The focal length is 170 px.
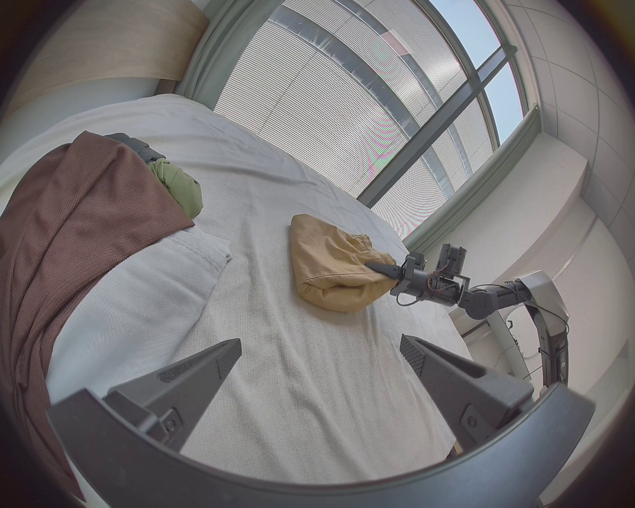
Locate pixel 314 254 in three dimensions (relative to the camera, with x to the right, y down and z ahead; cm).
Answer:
(-0.5, 0.0, 31.9)

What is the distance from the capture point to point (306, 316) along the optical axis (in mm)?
264

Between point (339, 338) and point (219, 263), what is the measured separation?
22.2cm

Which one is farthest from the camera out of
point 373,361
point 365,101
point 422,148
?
point 422,148

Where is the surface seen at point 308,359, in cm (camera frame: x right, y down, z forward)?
(-1.2, 14.4, 21.5)

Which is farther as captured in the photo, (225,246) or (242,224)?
(242,224)

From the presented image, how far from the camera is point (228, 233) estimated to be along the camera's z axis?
0.270m

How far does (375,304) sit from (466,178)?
1.972 m

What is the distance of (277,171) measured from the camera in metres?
0.603

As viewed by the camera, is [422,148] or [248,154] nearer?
[248,154]

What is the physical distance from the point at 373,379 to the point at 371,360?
0.116ft

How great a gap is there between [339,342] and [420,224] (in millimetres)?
1892

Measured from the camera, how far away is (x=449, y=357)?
2.24 inches

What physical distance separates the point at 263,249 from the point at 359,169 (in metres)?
1.274

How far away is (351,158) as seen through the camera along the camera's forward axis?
3.946 ft

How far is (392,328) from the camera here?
0.393 m

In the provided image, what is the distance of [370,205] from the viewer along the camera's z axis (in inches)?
56.83

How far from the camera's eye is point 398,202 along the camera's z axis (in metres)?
1.492

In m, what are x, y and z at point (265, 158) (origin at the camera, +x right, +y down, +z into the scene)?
(-0.212, -0.397, 0.633)

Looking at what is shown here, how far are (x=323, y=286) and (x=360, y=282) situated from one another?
6.7 cm

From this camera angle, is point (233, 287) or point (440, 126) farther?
point (440, 126)

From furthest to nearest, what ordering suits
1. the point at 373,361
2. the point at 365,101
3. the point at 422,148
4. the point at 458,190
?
the point at 458,190
the point at 422,148
the point at 365,101
the point at 373,361

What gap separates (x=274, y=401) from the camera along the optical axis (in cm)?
15.1
